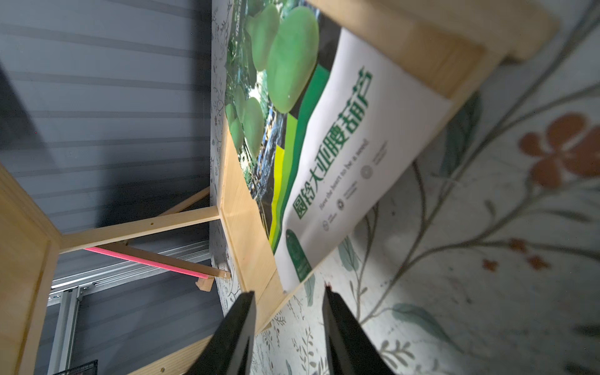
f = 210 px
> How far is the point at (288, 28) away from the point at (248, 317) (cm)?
It comes to 12cm.
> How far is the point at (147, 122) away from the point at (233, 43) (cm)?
It comes to 35cm.
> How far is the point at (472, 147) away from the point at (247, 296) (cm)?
It comes to 10cm.
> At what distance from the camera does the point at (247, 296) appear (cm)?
About 9cm from the camera.
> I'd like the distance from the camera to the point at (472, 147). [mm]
About 66mm from the camera.
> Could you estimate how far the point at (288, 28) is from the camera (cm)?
Maybe 10cm.
